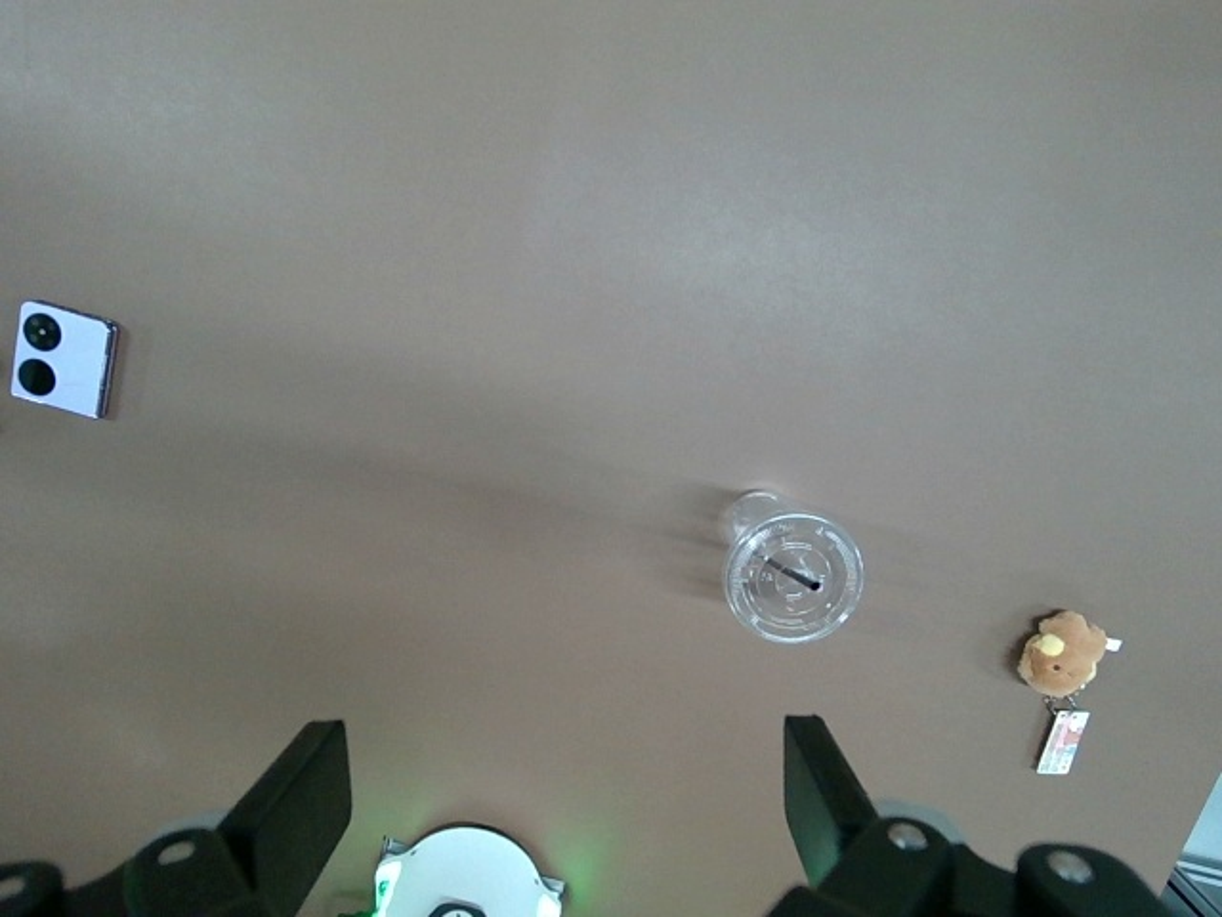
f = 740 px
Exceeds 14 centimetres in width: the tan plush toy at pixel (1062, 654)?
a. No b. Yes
a
